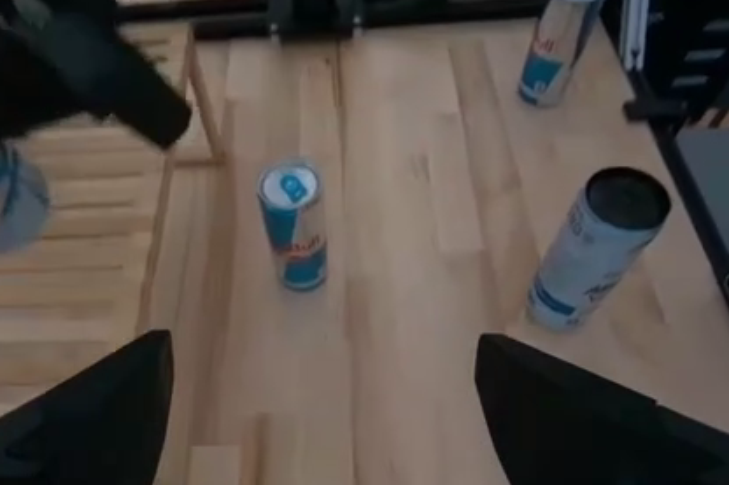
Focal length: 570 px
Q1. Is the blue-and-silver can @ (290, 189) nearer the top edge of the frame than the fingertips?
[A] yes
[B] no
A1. [A] yes

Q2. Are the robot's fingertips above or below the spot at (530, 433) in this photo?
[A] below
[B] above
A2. [B] above

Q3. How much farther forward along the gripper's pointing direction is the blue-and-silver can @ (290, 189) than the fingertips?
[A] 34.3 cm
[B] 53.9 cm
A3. [A] 34.3 cm

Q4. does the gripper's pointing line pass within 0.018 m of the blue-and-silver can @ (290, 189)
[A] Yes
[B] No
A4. [B] No

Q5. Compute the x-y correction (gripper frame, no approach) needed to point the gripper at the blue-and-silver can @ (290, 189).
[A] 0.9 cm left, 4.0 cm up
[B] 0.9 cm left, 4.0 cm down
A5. [B] 0.9 cm left, 4.0 cm down

